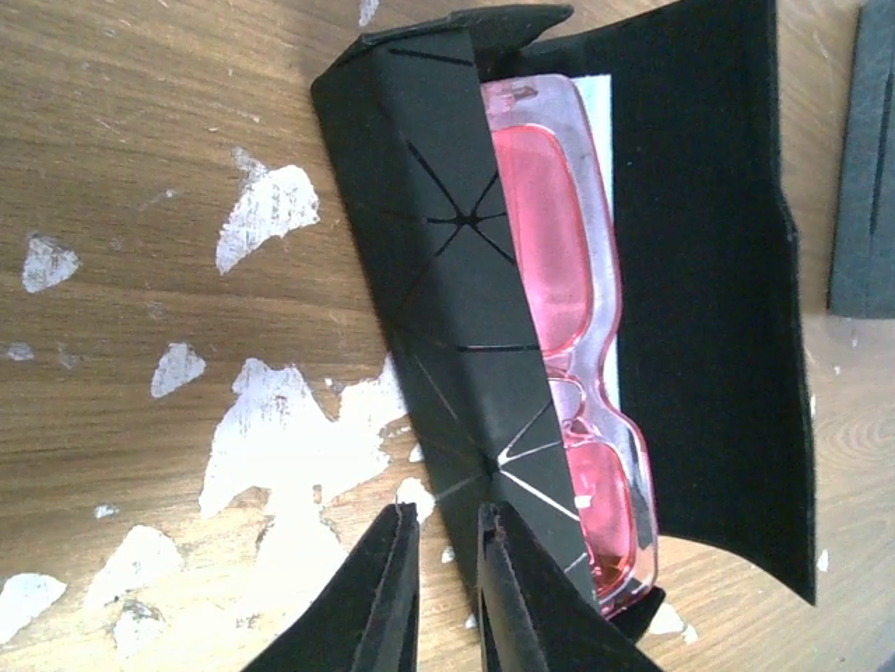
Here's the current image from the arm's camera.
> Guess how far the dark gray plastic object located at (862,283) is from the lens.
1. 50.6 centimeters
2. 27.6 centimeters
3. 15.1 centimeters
2
